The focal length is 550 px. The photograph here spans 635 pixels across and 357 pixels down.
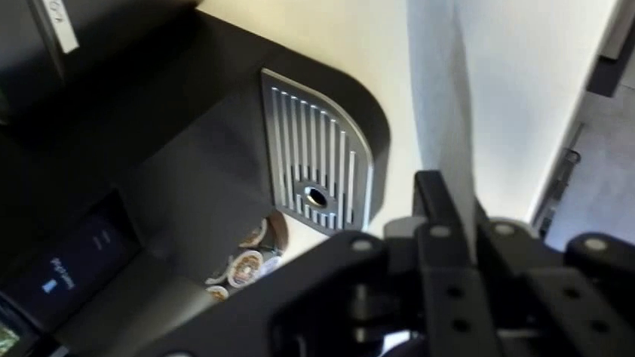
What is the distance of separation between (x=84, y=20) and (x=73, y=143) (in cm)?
9.4

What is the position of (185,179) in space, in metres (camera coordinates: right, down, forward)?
(-0.113, 0.000, 0.483)

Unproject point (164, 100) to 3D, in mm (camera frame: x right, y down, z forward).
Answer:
(-128, -66, 464)

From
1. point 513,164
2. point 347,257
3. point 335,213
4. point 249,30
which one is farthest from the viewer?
point 335,213

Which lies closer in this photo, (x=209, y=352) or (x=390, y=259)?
(x=209, y=352)

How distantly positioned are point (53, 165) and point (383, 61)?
0.877 feet

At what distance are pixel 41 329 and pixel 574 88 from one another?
424mm

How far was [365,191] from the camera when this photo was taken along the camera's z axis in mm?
517

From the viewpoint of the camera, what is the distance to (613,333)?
3.43 inches

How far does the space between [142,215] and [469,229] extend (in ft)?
1.209

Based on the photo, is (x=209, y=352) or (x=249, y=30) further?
(x=249, y=30)

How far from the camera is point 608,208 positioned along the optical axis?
1.531 metres

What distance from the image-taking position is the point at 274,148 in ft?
1.830

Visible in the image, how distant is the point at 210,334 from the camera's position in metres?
0.095

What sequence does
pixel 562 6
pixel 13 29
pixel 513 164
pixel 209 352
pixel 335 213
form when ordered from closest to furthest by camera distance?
pixel 209 352 < pixel 562 6 < pixel 13 29 < pixel 513 164 < pixel 335 213

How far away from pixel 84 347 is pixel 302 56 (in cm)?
29.7

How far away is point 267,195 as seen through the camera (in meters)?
0.628

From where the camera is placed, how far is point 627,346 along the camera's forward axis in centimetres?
8.4

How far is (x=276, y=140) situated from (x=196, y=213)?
0.339 feet

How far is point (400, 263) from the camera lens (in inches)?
4.93

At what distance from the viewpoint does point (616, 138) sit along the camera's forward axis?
1.375 meters

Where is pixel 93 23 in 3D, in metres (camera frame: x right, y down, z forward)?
(-0.173, -0.120, 0.429)

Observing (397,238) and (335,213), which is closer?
(397,238)
